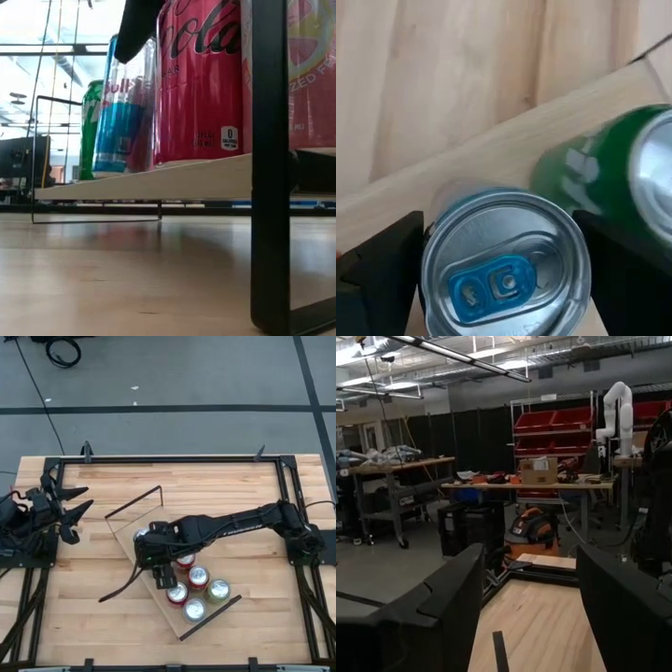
gripper-frame offset to the green can seen at (x=649, y=178) (meters; use signs: + is right and up and forward): [0.052, 0.015, 0.004]
